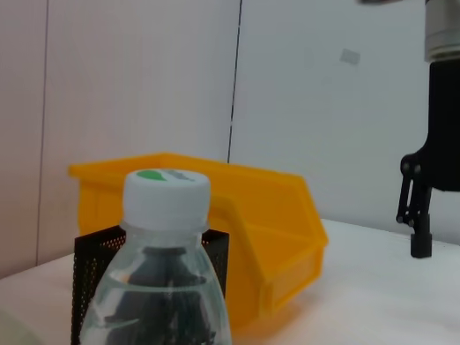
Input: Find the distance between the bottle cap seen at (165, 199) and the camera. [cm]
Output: 18.7 centimeters
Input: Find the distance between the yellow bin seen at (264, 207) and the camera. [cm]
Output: 55.1 centimeters
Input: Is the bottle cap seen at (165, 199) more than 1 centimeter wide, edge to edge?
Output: yes
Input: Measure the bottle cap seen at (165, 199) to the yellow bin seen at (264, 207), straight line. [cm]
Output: 36.9 centimeters
